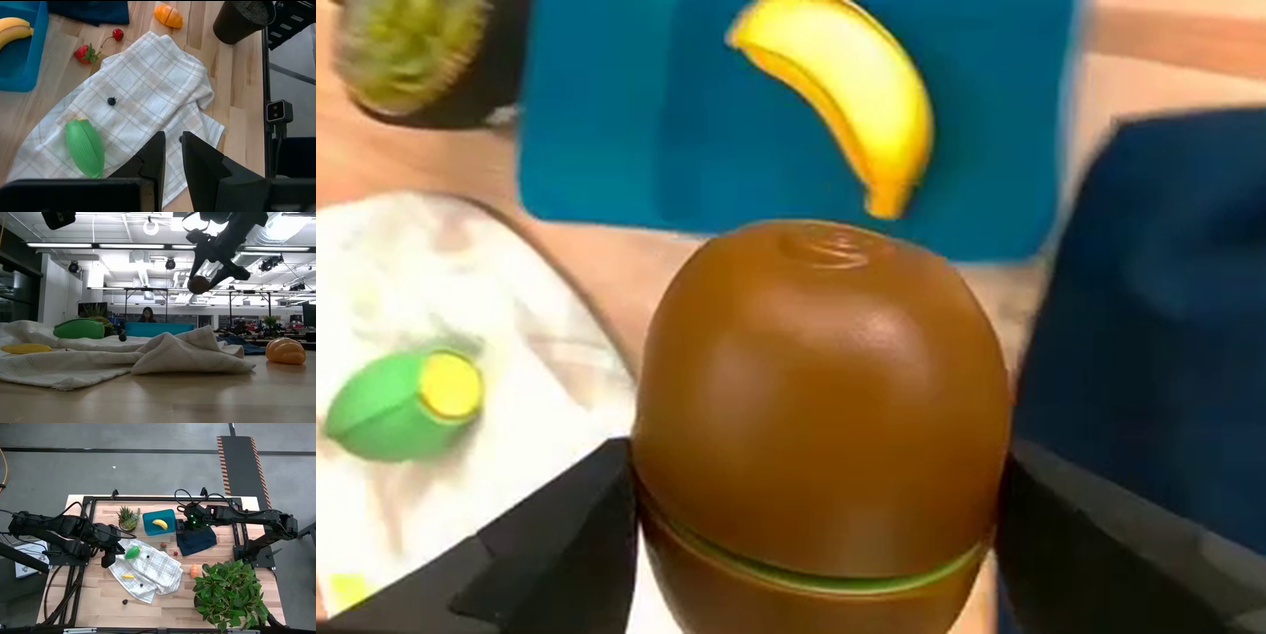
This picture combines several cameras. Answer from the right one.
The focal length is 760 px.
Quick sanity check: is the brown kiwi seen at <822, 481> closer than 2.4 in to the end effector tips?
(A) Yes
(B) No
(A) Yes
